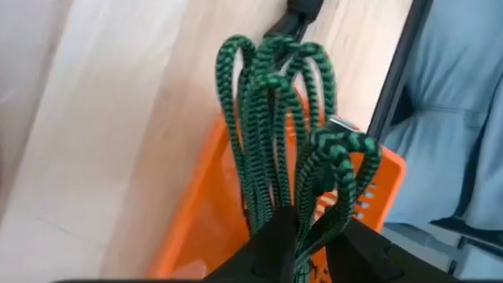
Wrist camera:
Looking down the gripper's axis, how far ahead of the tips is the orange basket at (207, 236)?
Roughly 7.1 cm.

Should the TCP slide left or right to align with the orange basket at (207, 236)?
Left!

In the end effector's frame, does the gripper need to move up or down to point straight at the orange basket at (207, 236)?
Down.

